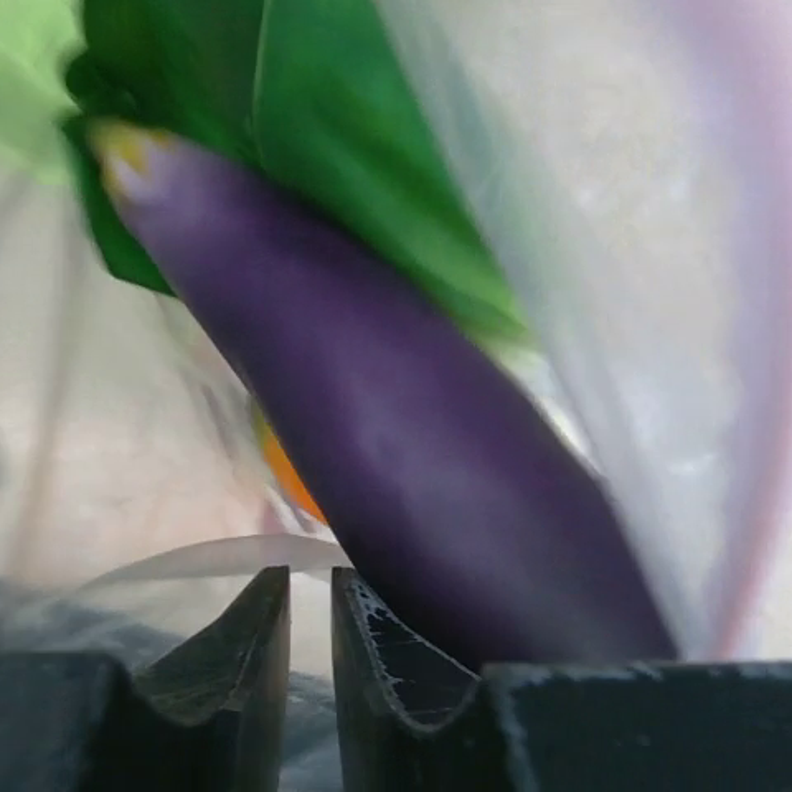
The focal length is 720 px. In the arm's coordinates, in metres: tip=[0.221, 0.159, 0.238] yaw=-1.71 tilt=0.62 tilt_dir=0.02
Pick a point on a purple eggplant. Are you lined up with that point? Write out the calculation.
Purple eggplant: at (456, 494)
Spot straight below the gripper: (354, 422)
Offset right in the picture ≈ 0.029 m
Offset up in the picture ≈ 0.022 m, ignoring height (the point only appears below the landing spot because of the viewpoint)
Picture right, in the arm's axes = (cos(yaw), sin(yaw)) = (cos(-1.71), sin(-1.71)) = (-0.139, -0.990)
Picture up, in the arm's axes = (-sin(yaw), cos(yaw)) = (0.990, -0.139)
Move = offset right × picture right + offset up × picture up = 0.029 × (-0.139, -0.990) + 0.022 × (0.990, -0.139) = (0.018, -0.032) m
New position = tip + move = (0.221, 0.159) + (0.018, -0.032) = (0.239, 0.127) m
Distance to move = √(0.018² + (-0.032)²) = 0.037 m
Lined up (within 0.02 m)? 0.037 ≥ 0.02, so no
